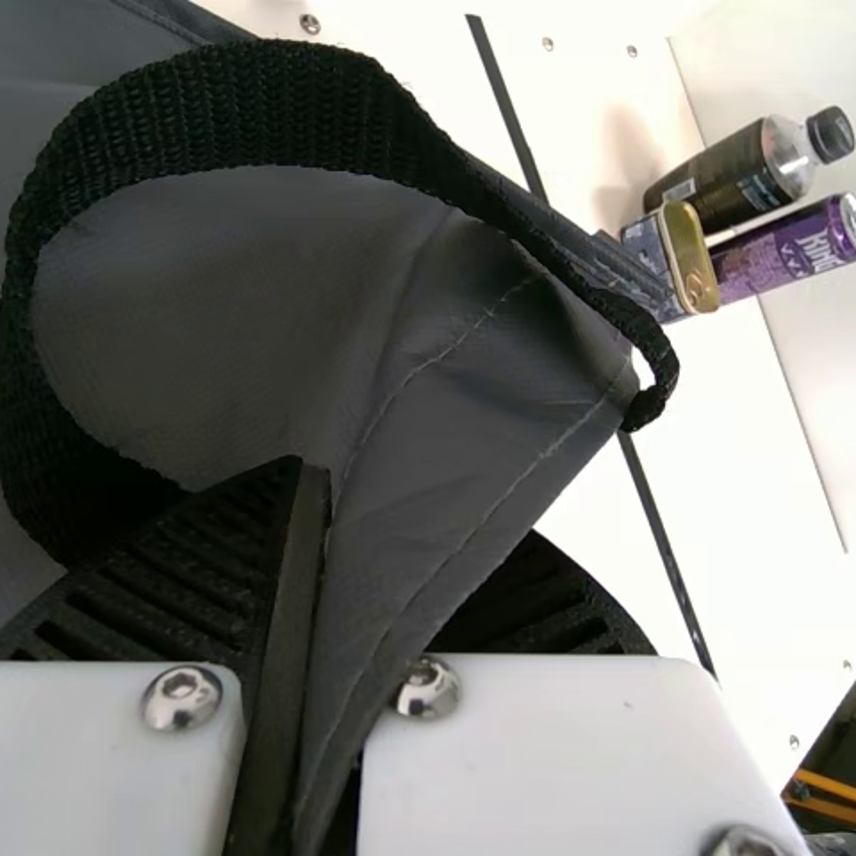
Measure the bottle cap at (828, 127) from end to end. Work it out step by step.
Real size ≈ 4.0 cm
Opposite edges: (821, 110), (841, 156)
Size in pixels = √((841 - 821)² + (156 - 110)²) = 50 px
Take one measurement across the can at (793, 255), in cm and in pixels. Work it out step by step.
Real size ≈ 5.3 cm
Opposite edges: (781, 218), (801, 277)
Size in pixels = √((801 - 781)² + (277 - 218)²) = 62 px
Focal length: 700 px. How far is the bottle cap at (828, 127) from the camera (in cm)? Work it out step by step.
Depth = focal length × real size / size in pixels = 700 × 4.0 / 50 = 56.0 cm
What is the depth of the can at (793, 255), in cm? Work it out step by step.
Depth = focal length × real size / size in pixels = 700 × 5.3 / 62 = 59.8 cm
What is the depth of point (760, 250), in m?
0.594
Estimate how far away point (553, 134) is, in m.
0.601
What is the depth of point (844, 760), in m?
1.779
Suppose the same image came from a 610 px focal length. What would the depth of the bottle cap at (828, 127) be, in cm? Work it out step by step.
Depth = focal length × real size / size in pixels = 610 × 4.0 / 50 = 48.8 cm
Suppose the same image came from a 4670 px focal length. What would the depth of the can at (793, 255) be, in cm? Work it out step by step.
Depth = focal length × real size / size in pixels = 4670 × 5.3 / 62 = 399.2 cm
